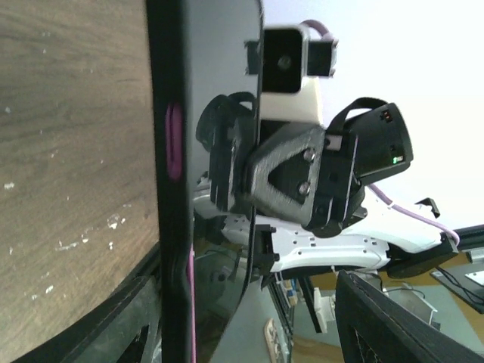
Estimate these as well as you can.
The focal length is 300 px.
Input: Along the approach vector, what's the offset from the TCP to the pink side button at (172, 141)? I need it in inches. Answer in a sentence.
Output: Measured along the approach axis, the fingertips are short of the pink side button at (172, 141) by 0.2 inches.
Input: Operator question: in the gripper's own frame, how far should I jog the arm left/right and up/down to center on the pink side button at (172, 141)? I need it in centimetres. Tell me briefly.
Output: Go 2.0 centimetres left and 4.9 centimetres up.
